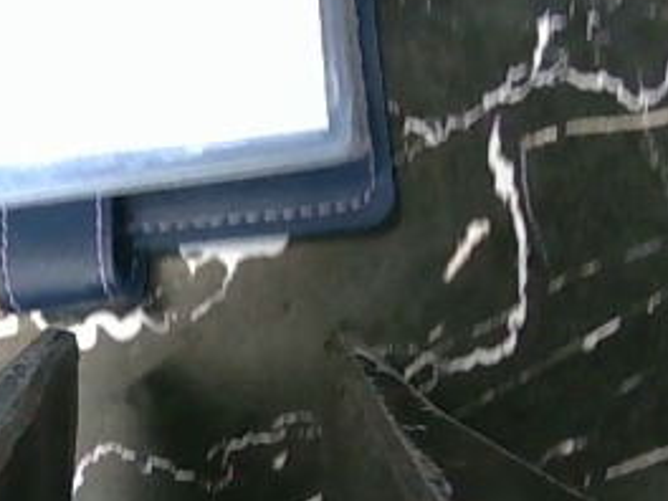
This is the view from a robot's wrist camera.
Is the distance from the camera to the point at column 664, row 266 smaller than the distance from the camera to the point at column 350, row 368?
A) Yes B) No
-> B) No
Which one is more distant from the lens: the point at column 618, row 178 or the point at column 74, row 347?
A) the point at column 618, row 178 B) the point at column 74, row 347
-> A) the point at column 618, row 178
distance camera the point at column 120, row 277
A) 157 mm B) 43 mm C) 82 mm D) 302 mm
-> A) 157 mm
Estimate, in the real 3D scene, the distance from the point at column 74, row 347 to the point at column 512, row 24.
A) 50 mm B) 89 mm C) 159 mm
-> B) 89 mm
